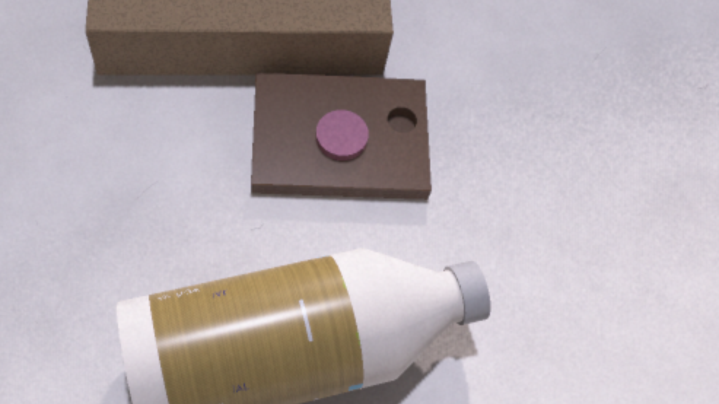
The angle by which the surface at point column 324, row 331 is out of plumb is 70°.
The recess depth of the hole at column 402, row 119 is 1 centimeter.
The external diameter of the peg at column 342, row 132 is 3 centimeters.
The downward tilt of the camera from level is 64°.
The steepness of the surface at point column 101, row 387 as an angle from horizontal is 0°.
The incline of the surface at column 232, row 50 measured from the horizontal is 90°.
